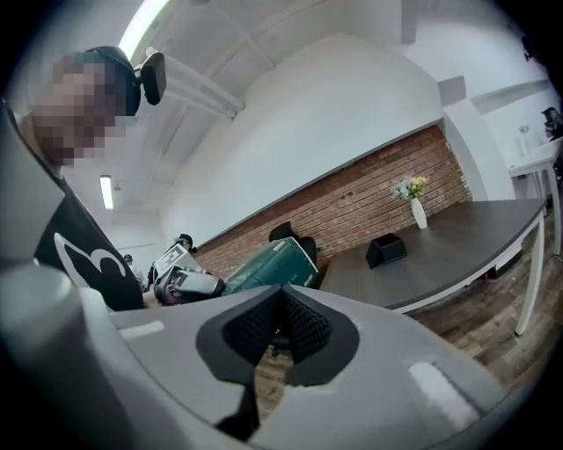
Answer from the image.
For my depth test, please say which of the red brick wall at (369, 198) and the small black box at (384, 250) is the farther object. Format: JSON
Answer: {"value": "red brick wall"}
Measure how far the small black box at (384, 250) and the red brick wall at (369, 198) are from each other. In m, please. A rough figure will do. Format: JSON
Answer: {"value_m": 0.58}
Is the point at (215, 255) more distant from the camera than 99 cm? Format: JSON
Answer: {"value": true}
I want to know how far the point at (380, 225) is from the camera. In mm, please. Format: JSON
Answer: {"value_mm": 928}
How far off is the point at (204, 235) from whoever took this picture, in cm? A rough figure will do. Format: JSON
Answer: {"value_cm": 189}
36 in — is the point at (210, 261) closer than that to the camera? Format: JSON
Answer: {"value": false}
